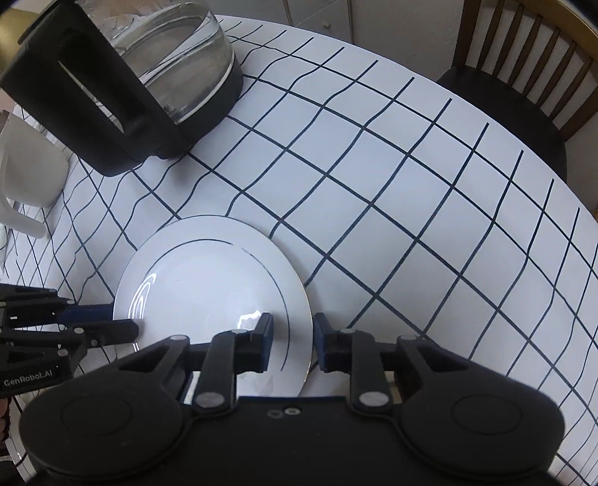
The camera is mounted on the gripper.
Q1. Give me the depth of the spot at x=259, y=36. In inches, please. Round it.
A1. 9

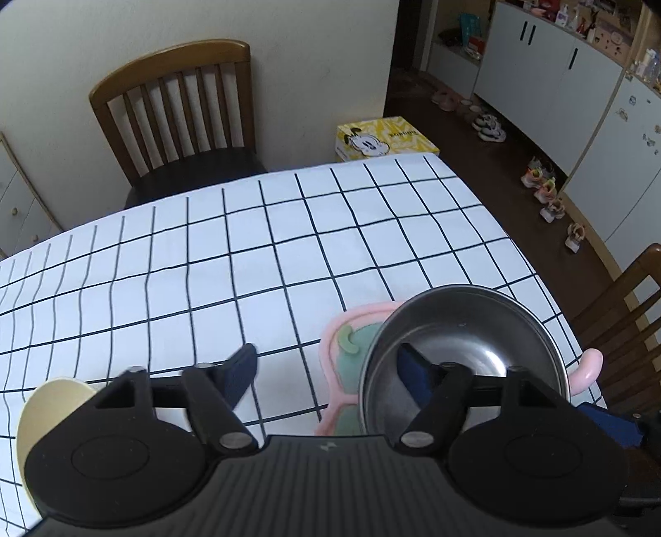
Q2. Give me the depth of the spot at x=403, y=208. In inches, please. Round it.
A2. 11

